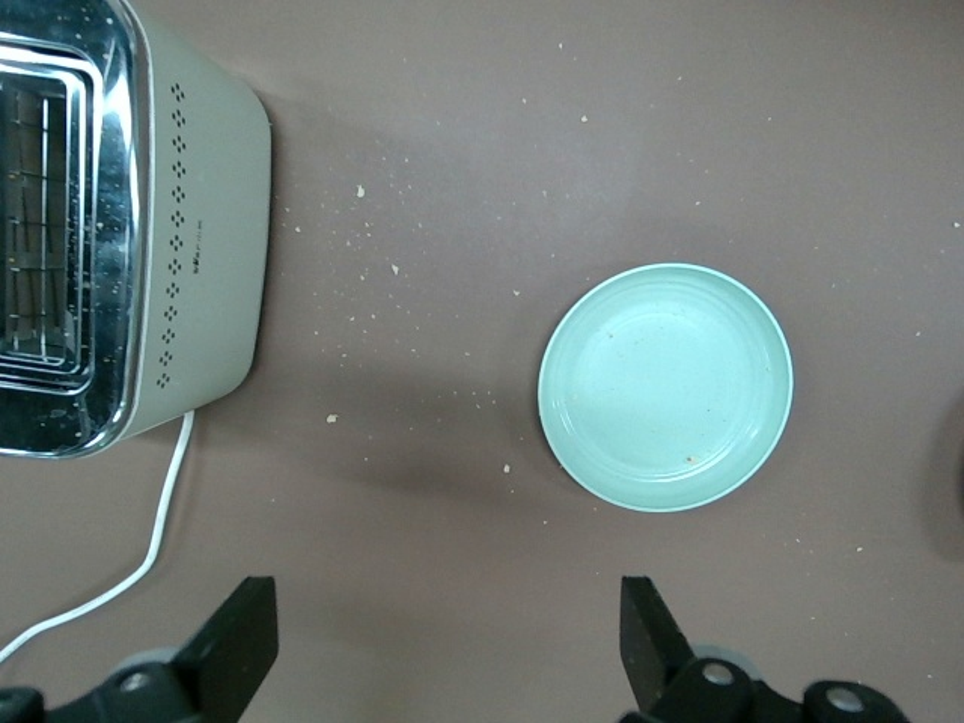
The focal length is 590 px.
If I want the fingers aimed exactly at the mint-green plate near [668, 384], how do I shift them without going forward? (Unit: cm) Answer in a sentence. -> To line the gripper up with the mint-green plate near [668, 384], it should move 15.7cm to the right and 2.1cm up.
Along the tool's pointing axis, how far past the tip is the mint-green plate near [668, 384]? (Unit: cm) Answer in a sentence. -> Looking down the gripper's axis, the fingertips are behind the mint-green plate near [668, 384] by 31.3cm.
